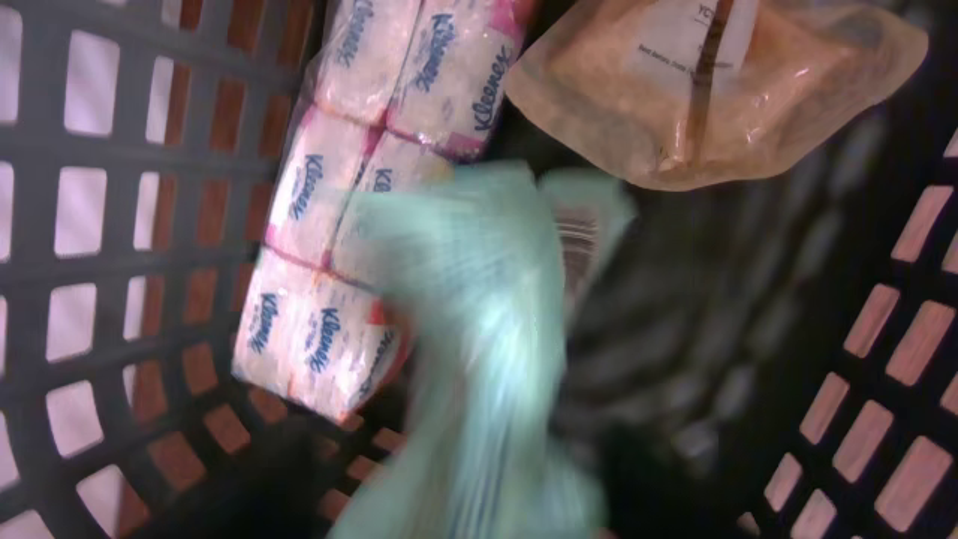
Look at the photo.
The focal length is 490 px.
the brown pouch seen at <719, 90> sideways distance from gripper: Right by 75 mm
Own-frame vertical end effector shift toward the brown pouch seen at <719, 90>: Up
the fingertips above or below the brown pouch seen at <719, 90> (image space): Below
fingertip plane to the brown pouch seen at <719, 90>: 90 mm
